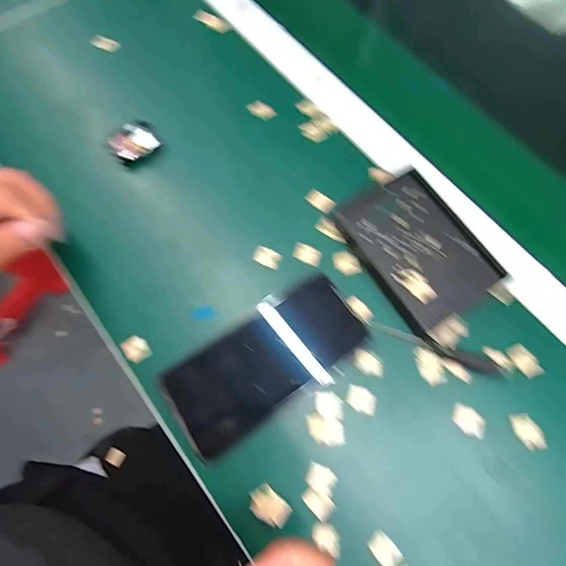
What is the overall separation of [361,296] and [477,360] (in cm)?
10.7

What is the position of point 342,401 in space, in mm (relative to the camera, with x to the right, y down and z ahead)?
(48, 95, 294)

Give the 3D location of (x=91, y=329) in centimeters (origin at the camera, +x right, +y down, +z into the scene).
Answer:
(-54.7, 13.2, 104.8)

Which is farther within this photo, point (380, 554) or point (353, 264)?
point (353, 264)

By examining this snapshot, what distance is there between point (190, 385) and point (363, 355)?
0.470ft

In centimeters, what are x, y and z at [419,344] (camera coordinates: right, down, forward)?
(11.5, 5.2, 30.8)

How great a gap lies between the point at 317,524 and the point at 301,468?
38mm

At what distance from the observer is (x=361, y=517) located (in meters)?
0.276

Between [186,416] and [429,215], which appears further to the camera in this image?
[429,215]

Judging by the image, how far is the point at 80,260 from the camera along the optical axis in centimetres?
38.5

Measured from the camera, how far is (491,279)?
318mm

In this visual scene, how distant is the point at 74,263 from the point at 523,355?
43.2 centimetres

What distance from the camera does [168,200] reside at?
0.400m

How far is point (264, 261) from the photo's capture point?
13.17 inches

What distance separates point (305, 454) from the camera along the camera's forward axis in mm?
282

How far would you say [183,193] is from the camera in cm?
40.4

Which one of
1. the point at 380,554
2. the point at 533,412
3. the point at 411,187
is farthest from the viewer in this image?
the point at 411,187

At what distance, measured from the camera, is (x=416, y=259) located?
1.042 ft

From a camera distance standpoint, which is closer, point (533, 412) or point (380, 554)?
point (380, 554)

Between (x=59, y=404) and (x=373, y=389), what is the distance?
3.508ft

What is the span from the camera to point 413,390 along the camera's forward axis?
29.9 centimetres

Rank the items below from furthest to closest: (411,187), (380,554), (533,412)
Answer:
(411,187) → (533,412) → (380,554)

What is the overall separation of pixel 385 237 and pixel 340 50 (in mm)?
803
